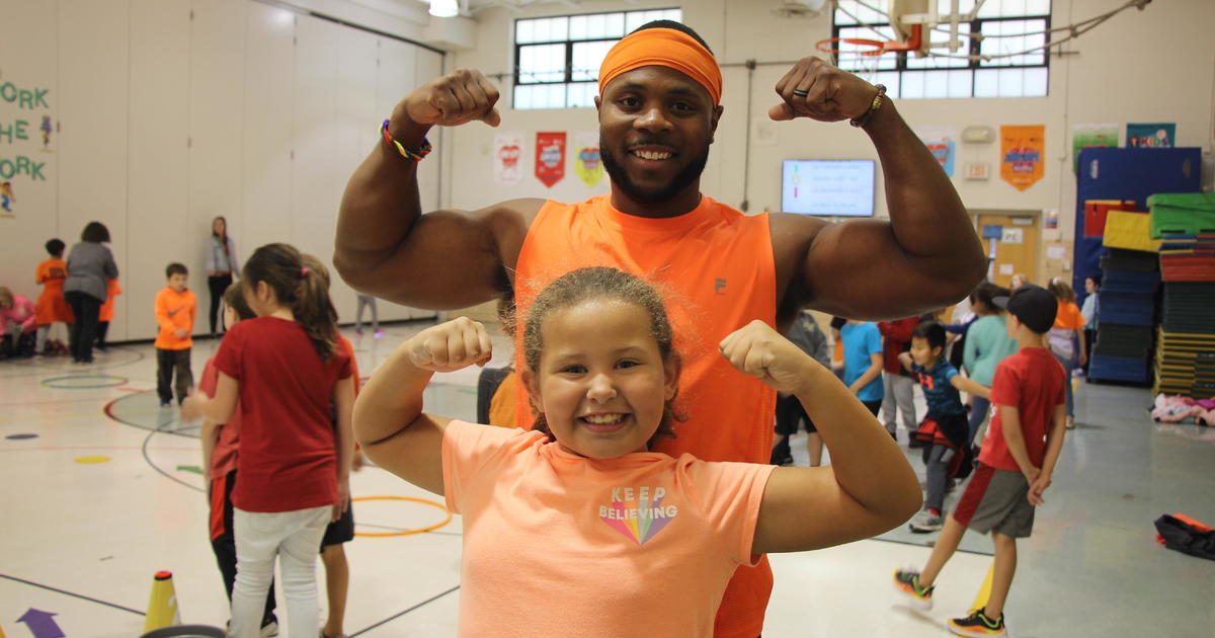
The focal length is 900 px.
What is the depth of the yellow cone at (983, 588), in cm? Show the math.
Endpoints: (994, 562), (971, 611)
Actual span ≈ 25.5 cm
Span in pixels = √((994 - 971)² + (611 - 562)²) = 54 px
Depth = focal length · actual span / span in pixels = 900 · 25.5 / 54 = 425.0 cm
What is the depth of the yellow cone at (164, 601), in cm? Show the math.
Endpoints: (155, 573), (162, 627)
Actual span ≈ 18.5 cm
Span in pixels = √((162 - 155)² + (627 - 573)²) = 54 px
Depth = focal length · actual span / span in pixels = 900 · 18.5 / 54 = 308.3 cm
